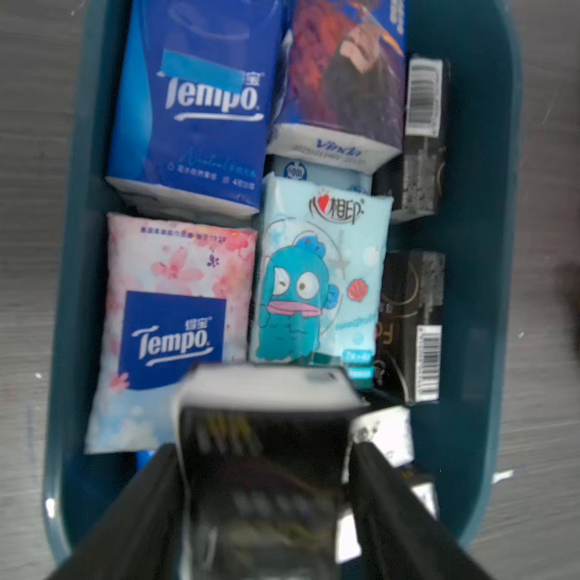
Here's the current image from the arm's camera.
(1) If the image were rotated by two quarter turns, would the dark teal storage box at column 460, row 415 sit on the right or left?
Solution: left
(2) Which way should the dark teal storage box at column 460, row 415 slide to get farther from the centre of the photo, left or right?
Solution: right
